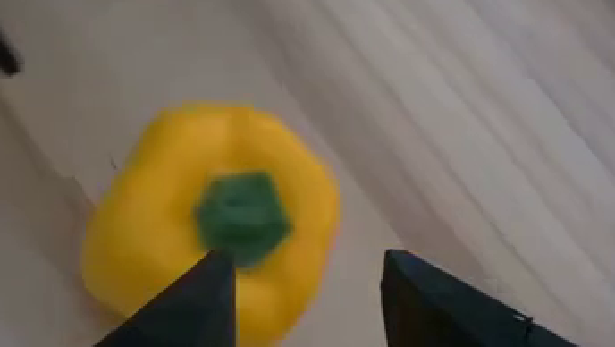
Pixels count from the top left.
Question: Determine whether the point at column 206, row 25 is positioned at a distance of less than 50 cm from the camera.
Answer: Yep

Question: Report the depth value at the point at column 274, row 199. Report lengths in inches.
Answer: Approximately 6.6 in

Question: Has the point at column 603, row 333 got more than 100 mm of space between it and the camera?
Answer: Yep

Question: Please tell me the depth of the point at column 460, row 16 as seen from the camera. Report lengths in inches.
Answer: Approximately 13.6 in

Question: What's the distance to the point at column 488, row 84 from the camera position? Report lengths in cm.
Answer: Approximately 33.3 cm

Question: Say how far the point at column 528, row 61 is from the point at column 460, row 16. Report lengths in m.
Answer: Approximately 0.048 m

